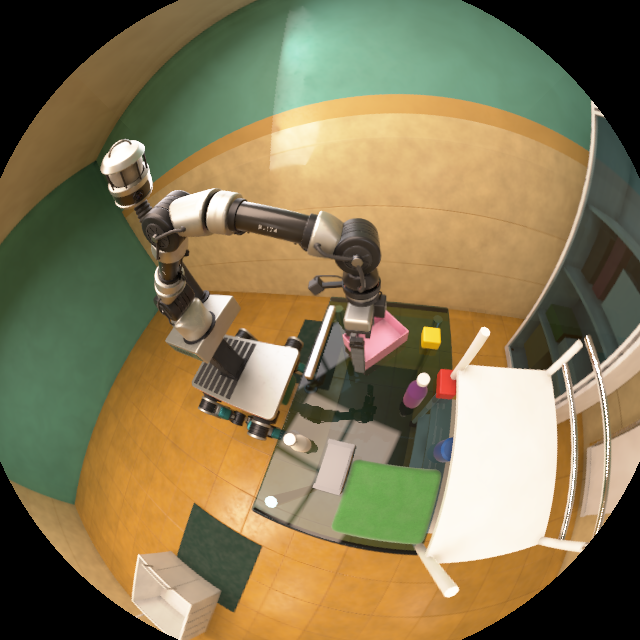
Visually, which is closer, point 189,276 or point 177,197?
point 177,197

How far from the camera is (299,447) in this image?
51.8cm

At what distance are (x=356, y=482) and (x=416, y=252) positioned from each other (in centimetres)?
142.4

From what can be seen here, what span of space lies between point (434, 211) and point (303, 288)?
1363 millimetres

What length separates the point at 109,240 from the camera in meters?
1.689

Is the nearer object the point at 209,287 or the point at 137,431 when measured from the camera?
the point at 137,431

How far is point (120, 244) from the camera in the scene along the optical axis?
1874 millimetres

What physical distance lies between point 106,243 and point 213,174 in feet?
6.849

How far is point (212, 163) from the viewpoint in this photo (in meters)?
1.158

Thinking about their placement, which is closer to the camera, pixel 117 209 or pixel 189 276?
pixel 189 276

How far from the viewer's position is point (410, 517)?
0.345m

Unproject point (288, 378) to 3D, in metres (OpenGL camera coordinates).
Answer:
(-0.137, -0.255, -0.889)

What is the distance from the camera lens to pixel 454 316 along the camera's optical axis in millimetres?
1578

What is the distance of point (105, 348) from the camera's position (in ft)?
5.983

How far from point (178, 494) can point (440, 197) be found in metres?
2.852

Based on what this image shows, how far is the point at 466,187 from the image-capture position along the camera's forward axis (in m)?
0.857

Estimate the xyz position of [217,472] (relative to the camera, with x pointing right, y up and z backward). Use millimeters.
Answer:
(-754, -1122, -1138)

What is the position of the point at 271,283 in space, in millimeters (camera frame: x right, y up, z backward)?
(-502, 378, -2120)

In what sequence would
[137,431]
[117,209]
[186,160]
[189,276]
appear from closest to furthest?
[189,276] < [186,160] < [137,431] < [117,209]

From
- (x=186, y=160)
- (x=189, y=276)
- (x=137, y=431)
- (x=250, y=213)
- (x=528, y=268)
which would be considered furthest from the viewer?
(x=137, y=431)

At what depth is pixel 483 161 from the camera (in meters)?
0.683

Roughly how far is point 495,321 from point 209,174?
2.733 meters

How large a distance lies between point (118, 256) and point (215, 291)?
65.08 inches
